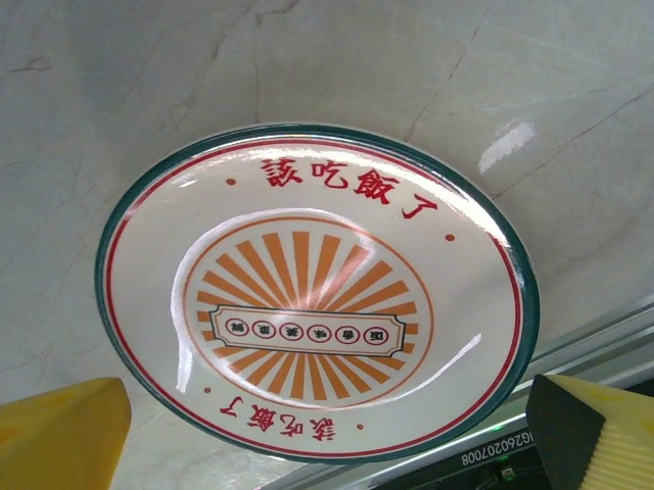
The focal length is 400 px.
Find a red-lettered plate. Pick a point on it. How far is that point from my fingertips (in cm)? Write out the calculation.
Where the fingertips would meet: pixel (328, 397), depth ~ 9.3 cm
Red-lettered plate: pixel (312, 290), depth ~ 16.7 cm
Forward = object depth - fingertip depth = 16.7 - 9.3 = 7.4 cm
Right of the fingertips ~ -0.6 cm
Down from the fingertips ~ -1.7 cm
Straight-line distance = sqrt(forward**2 + right**2 + down**2) = sqrt(7.4**2 + (-0.6)**2 + (-1.7)**2) = 7.6 cm
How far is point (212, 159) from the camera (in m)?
0.132
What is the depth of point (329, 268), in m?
0.160
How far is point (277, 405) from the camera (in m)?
0.207
